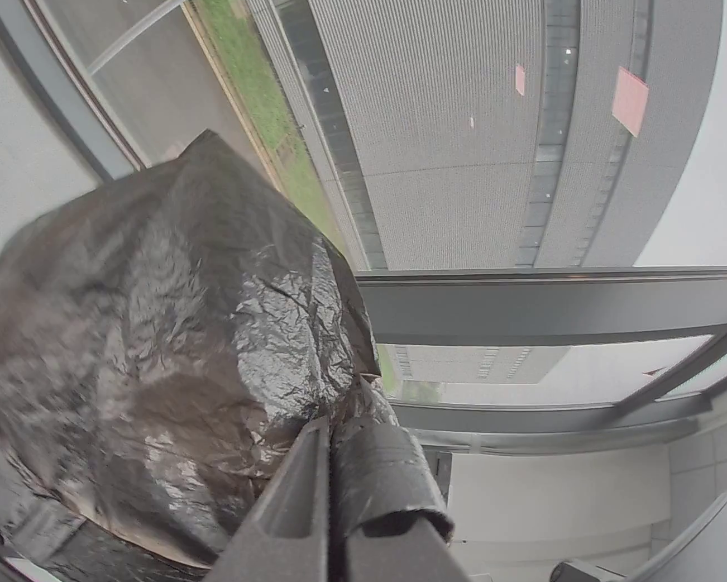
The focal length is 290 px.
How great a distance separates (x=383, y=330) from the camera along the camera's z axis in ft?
2.19

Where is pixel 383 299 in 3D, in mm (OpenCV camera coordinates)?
(47, 21, 697)

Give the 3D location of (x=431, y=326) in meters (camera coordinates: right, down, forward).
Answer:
(0.151, 0.079, 0.644)

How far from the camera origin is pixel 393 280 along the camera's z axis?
0.72m

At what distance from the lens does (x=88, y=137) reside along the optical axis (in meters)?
0.38

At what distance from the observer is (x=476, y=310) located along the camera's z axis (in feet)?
2.11

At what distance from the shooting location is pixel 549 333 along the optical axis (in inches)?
23.73

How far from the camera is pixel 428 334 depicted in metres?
0.64

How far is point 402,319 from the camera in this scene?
668 millimetres

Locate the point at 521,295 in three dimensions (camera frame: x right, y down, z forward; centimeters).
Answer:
(37.1, 1.3, 64.4)

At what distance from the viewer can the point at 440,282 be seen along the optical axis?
2.256 ft

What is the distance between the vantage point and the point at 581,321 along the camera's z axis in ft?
1.96
